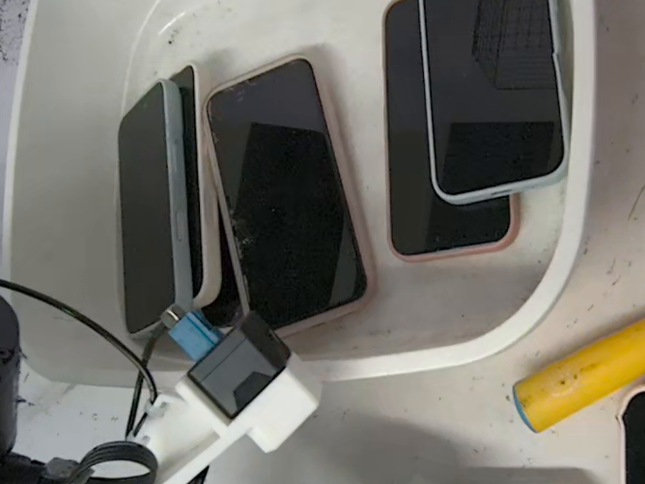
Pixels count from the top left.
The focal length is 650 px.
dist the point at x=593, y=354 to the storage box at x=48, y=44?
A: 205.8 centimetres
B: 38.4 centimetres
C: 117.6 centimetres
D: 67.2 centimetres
B

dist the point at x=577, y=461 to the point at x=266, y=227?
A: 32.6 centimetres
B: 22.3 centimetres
B

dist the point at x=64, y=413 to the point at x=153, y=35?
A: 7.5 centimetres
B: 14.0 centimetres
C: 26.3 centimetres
C

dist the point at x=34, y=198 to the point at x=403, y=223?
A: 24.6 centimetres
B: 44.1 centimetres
A

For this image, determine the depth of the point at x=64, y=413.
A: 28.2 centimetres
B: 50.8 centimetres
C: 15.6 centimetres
B

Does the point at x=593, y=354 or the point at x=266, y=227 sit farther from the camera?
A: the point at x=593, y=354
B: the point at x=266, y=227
B

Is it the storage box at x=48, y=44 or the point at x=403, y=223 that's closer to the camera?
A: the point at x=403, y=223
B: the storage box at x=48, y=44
A

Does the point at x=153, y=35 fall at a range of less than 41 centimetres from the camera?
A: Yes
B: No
B

